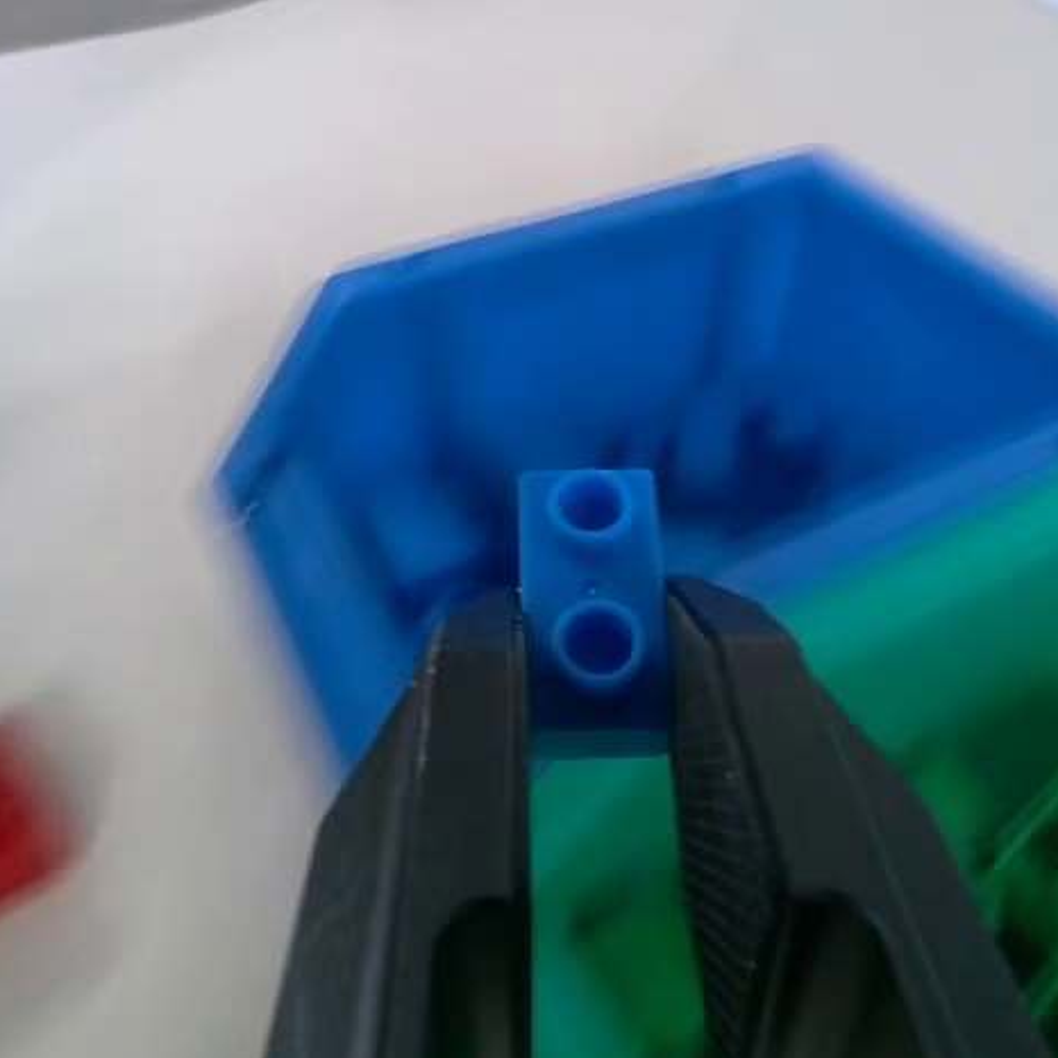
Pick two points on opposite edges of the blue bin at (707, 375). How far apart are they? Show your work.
Actual span ≈ 17.5 cm
Opposite edges: (255, 553), (993, 263)
Span in pixels = sqrt((993 - 255)^2 + (553 - 263)^2) = 793 px
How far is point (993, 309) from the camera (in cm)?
19.6
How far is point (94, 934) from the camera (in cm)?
17.7
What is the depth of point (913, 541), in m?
0.149
